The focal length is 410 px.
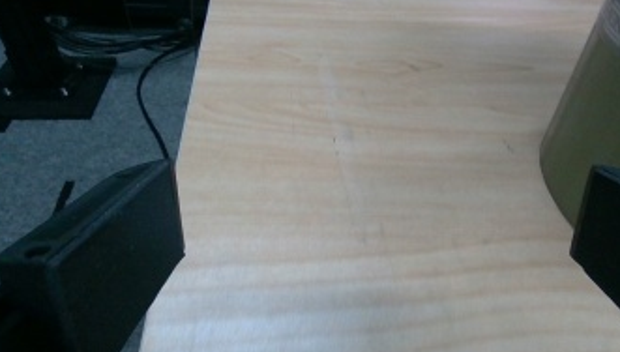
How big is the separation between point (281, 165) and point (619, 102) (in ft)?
0.476

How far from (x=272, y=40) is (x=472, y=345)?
0.227 meters

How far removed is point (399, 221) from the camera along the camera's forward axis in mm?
179

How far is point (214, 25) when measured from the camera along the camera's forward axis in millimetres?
295

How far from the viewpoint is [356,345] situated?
0.460 ft

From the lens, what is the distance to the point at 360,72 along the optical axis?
264 millimetres

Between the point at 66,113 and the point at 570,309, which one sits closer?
the point at 570,309

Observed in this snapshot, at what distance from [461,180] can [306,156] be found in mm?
79

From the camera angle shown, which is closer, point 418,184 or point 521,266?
point 521,266

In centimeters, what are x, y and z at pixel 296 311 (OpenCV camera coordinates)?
(-0.4, 4.9, 14.8)

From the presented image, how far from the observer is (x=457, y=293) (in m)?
0.156

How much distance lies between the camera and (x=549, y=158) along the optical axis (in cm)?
19.8

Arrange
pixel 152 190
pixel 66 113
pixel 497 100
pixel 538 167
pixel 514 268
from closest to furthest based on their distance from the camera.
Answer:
pixel 152 190 → pixel 514 268 → pixel 538 167 → pixel 497 100 → pixel 66 113

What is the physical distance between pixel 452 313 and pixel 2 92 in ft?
4.431

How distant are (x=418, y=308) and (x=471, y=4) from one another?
1.032 feet

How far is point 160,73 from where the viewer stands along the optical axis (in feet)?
4.207

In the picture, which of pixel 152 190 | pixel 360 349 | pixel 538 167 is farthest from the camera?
pixel 538 167

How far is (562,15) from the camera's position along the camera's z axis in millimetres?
362

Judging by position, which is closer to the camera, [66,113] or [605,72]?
[605,72]

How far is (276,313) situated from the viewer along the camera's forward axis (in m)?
0.147

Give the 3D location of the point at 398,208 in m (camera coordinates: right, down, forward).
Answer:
(0.040, 0.015, 0.184)

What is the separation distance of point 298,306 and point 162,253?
0.244ft

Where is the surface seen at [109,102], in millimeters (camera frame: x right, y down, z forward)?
(-555, -207, 1163)
